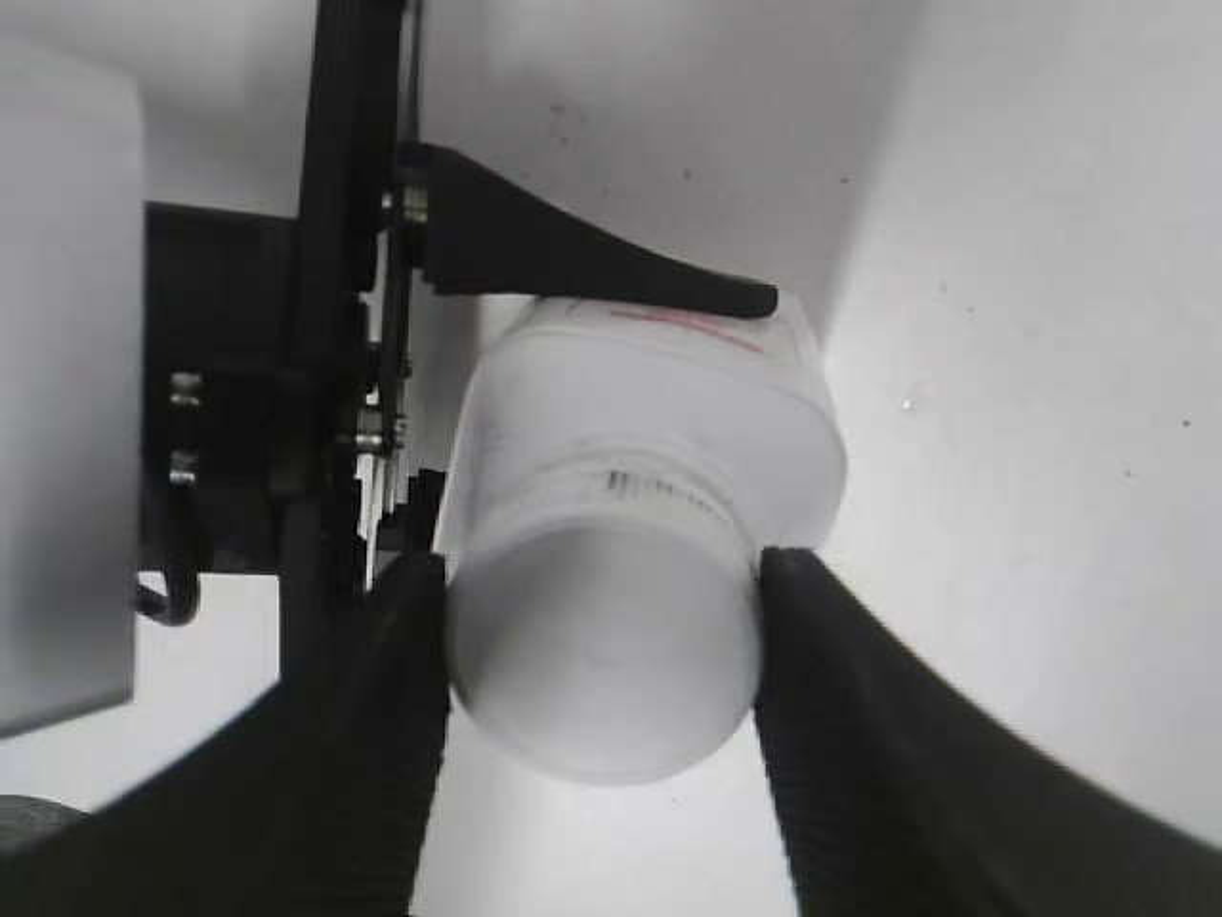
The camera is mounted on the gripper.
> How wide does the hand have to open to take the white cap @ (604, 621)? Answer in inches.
1.5 inches
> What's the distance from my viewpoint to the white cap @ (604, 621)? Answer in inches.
4.3 inches
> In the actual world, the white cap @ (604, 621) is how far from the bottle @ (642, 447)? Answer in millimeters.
23 millimeters
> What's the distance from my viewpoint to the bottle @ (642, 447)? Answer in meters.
0.121 meters
